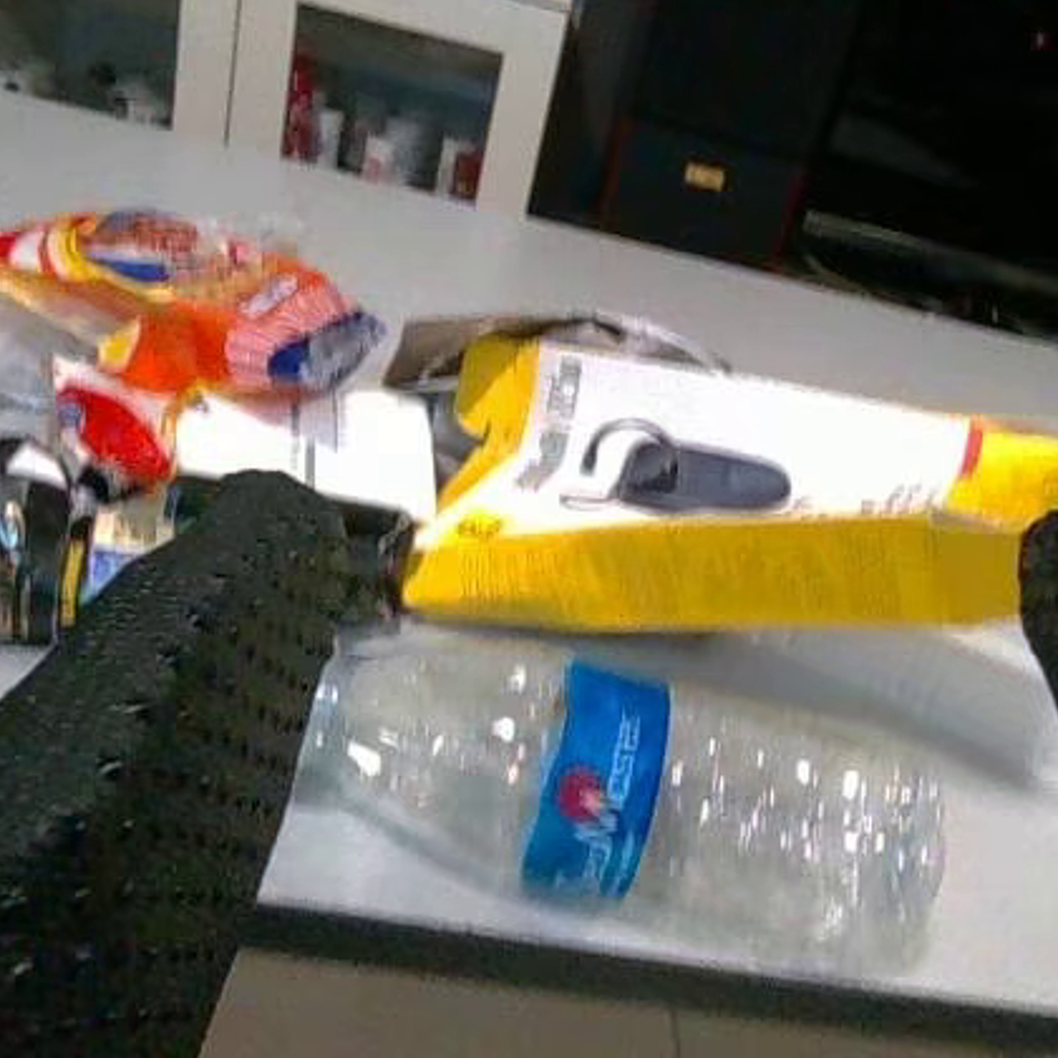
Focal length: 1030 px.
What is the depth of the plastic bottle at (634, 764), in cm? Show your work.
Actual size ≈ 4.5 cm
Edge pixels: (600, 897), (655, 685)
Apparent size = sqrt((655 - 600)^2 + (897 - 685)^2) = 219 px
Distance from the camera = focal length * actual size / apparent size = 1030 * 4.5 / 219 = 21.2 cm
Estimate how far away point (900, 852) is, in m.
0.248
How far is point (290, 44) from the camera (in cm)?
109.3
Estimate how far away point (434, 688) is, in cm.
25.5
